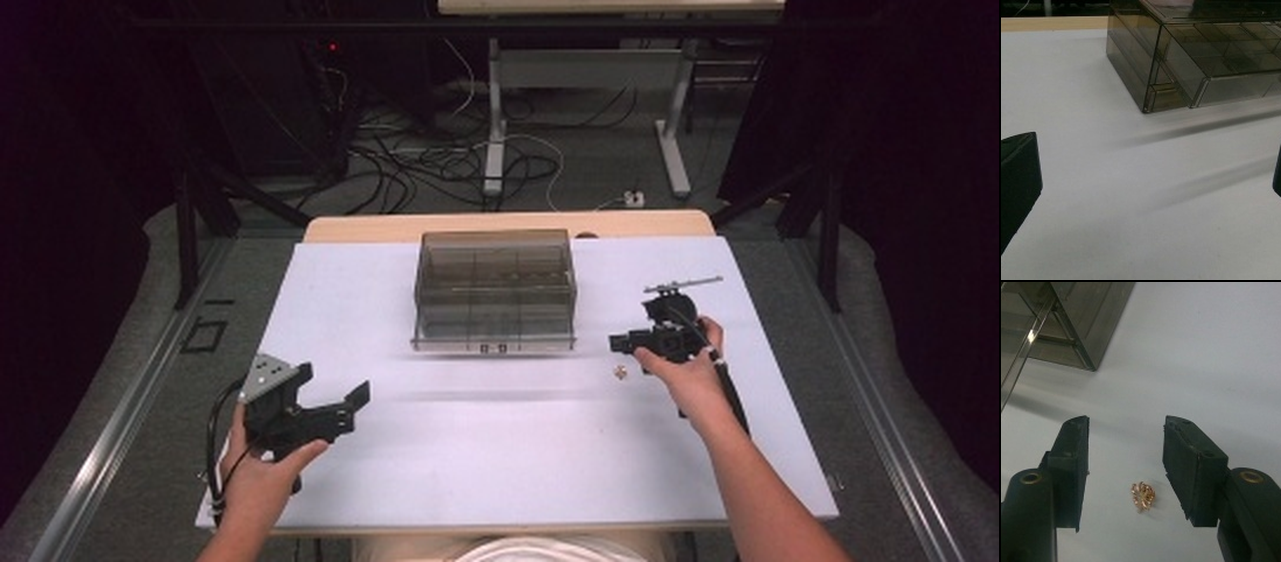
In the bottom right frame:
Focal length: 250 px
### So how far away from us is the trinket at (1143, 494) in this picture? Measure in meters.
0.153 meters.

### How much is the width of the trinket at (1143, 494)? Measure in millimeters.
14 millimeters.

